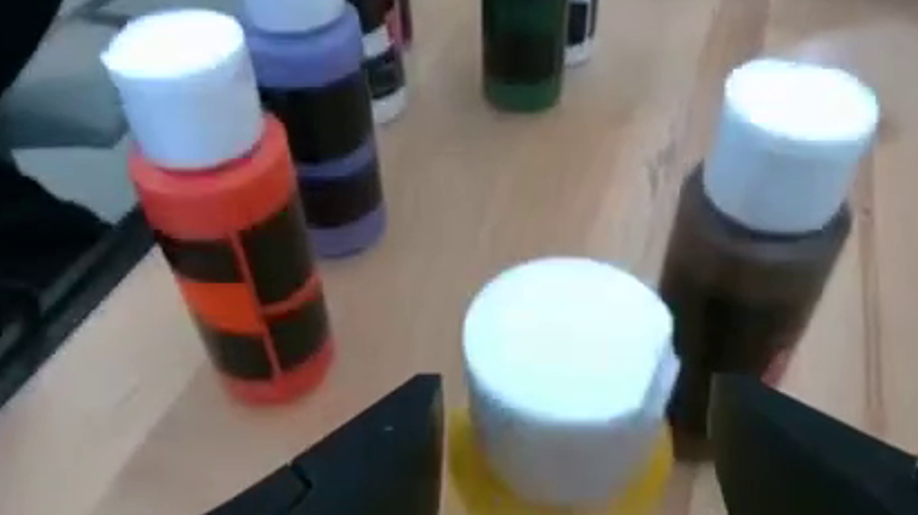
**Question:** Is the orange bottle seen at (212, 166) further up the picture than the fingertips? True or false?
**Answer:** True

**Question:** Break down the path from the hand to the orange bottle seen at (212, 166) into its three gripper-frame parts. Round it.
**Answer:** Left by 0.07 m, up by 0.03 m, forward by 0.05 m

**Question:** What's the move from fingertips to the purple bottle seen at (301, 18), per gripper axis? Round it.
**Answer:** Left by 0.06 m, up by 0.05 m, forward by 0.10 m

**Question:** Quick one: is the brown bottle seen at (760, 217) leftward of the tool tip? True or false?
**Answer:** False

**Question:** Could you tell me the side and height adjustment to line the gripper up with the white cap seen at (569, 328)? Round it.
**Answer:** Left by 0.00 m, up by 0.02 m

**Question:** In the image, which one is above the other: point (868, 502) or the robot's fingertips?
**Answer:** The robot's fingertips

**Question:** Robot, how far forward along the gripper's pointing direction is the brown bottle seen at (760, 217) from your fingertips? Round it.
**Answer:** 0.03 m

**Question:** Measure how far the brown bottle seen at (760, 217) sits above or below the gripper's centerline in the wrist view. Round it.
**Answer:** Up by 0.02 m

